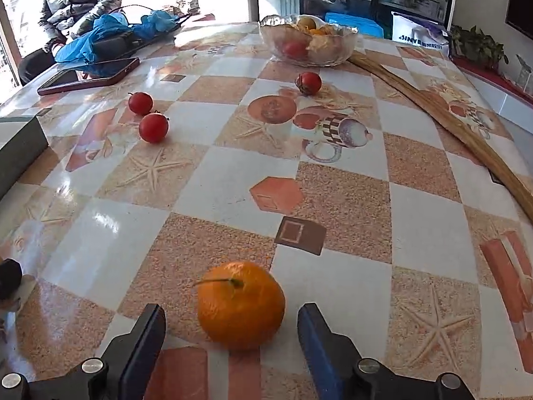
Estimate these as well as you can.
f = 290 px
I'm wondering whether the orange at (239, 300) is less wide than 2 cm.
no
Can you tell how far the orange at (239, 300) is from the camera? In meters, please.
About 0.104 m from the camera.
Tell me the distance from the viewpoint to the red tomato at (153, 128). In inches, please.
It's 7.9 in away.
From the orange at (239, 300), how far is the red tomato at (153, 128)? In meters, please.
Somewhere around 0.154 m.
